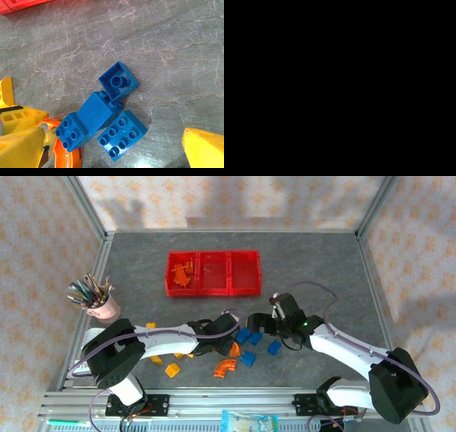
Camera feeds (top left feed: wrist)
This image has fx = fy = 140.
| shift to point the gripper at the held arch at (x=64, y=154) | left 6.6 centimetres and down 9.5 centimetres |
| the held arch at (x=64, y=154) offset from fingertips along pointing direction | 5.4 centimetres |
